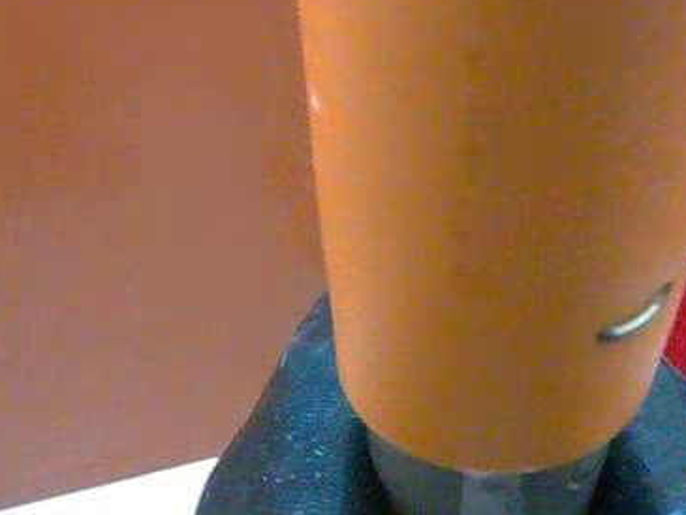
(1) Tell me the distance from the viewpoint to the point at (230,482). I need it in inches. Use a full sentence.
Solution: Looking through the camera, the point at (230,482) is about 2.5 in away.
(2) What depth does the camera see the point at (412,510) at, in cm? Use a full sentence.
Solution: The point at (412,510) is at a depth of 6.4 cm.
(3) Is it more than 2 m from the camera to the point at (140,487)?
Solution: No.
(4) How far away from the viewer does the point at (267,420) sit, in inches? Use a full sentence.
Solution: The point at (267,420) has a depth from the camera of 2.7 in.
